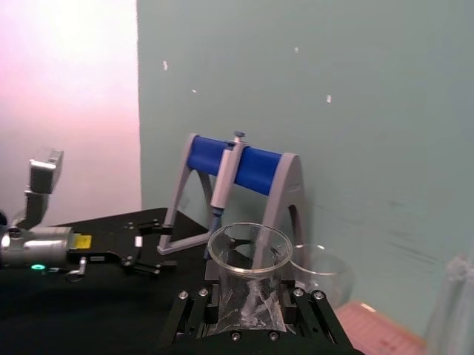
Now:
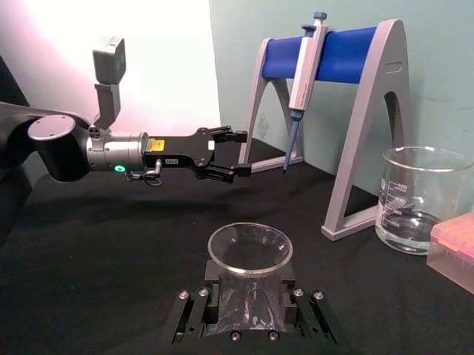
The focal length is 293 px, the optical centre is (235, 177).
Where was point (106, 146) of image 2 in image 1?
[25, 245]
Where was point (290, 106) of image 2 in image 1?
[213, 203]
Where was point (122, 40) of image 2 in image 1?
[61, 153]
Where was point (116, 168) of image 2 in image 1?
[34, 266]
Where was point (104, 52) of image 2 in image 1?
[43, 168]
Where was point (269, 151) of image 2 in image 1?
[191, 228]
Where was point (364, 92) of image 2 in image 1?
[272, 203]
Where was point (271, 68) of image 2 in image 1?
[196, 161]
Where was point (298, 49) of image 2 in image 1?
[220, 152]
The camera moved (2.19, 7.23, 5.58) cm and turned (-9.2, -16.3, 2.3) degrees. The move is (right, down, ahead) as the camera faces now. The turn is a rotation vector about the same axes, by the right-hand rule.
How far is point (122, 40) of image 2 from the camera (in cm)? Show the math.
In image 1: (61, 153)
Lens distortion: small
Corrected for the turn = (61, 153) rotated by (9.2, 16.3, -2.3) degrees = (156, 115)
Parallax in y = 115 − 40 = 75 px
Pixels from centre = 115 − 177 = -62 px
Depth = (focal length × move down − pixels from centre × move ahead) / parallax = (293 × 7.23 − (-62) × 5.58) / 75 = (2118.39 − (-345.96)) / 75 = 2464.35 / 75 = 32.9 cm
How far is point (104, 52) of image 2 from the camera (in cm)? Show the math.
In image 1: (43, 168)
Lens distortion: small
Corrected for the turn = (43, 168) rotated by (9.2, 16.3, -2.3) degrees = (143, 130)
Parallax in y = 130 − 52 = 78 px
Pixels from centre = 130 − 177 = -47 px
Depth = (focal length × move down − pixels from centre × move ahead) / parallax = (293 × 7.23 − (-47) × 5.58) / 78 = (2118.39 − (-262.26)) / 78 = 2380.65 / 78 = 30.5 cm
